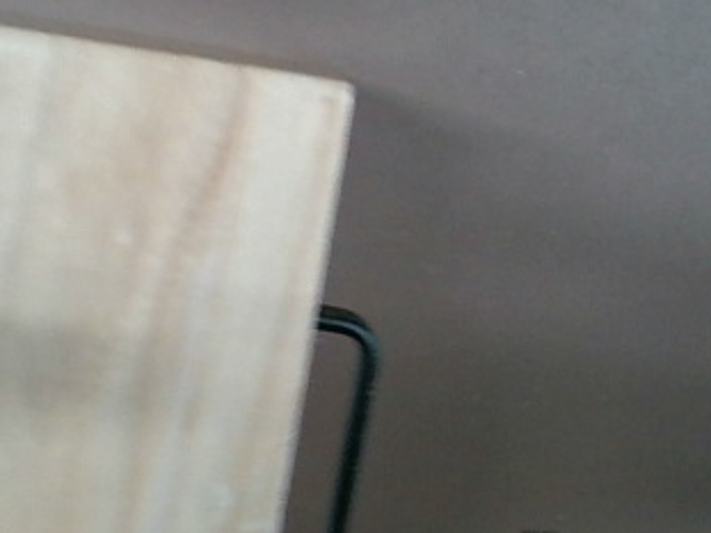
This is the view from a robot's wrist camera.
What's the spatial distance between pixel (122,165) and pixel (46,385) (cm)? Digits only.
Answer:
7.3
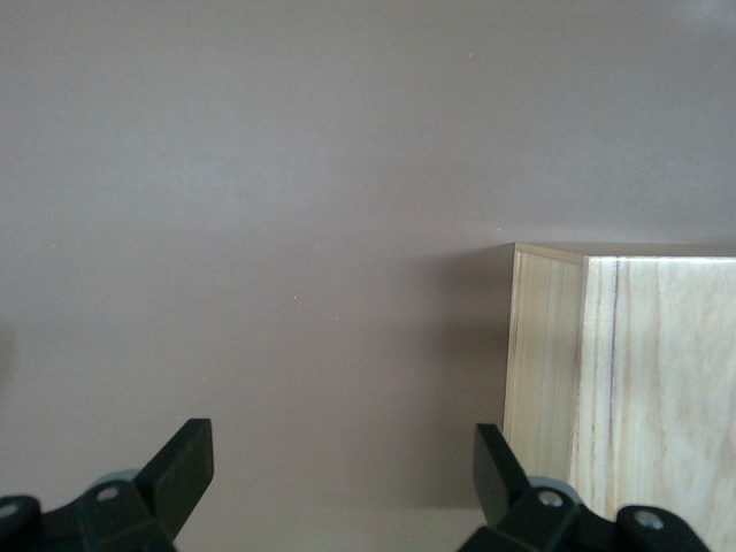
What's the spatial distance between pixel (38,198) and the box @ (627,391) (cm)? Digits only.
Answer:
76.5
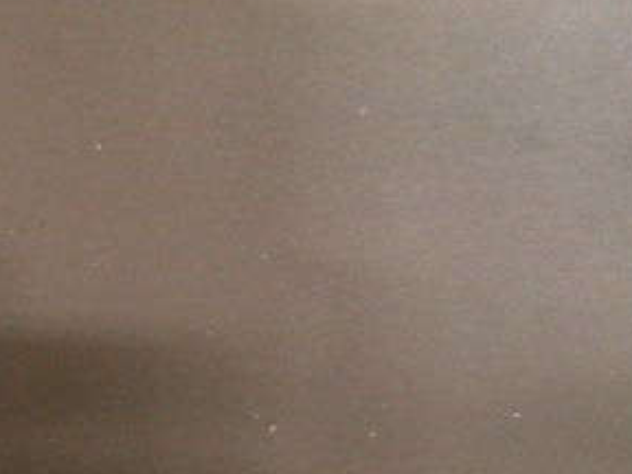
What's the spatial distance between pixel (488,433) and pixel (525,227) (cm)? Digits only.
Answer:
6.6
